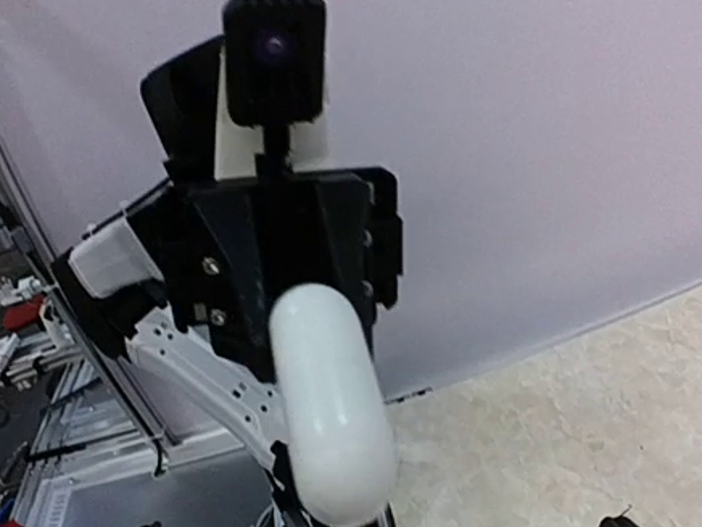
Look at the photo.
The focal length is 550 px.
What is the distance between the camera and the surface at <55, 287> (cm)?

59.9

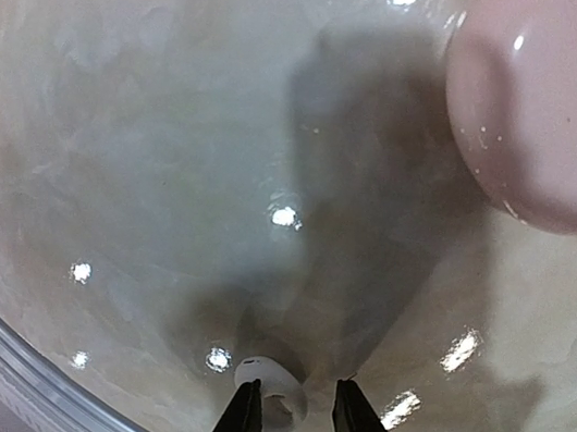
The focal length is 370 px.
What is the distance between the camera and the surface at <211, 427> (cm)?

12.9

